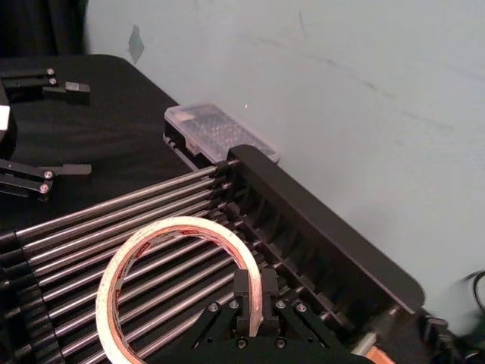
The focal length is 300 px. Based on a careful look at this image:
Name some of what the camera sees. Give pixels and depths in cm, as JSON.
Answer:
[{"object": "white tape", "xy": [178, 254], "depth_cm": 29.2}]

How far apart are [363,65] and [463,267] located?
21.1 cm

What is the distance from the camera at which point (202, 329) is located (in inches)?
5.50

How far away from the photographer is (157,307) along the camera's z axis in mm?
252

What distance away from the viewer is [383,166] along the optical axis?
0.301 m

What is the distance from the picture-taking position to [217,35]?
43.3 cm

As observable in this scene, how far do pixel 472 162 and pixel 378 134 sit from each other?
0.082 metres

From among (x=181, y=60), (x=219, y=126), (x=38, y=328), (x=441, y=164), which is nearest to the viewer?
(x=38, y=328)

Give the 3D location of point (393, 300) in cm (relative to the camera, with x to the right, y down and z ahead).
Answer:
(10.6, 8.2, 21.2)

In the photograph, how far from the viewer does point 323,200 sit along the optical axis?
0.374 meters

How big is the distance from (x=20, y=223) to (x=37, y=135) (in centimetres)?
16.5

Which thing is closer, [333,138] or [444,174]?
[444,174]

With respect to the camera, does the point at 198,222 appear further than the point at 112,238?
No

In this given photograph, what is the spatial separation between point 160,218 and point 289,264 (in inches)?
5.41

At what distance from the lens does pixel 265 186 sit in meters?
0.286

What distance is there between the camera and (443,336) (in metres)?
0.262

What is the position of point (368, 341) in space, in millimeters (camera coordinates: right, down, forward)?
(80, 101, 191)

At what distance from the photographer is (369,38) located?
276mm
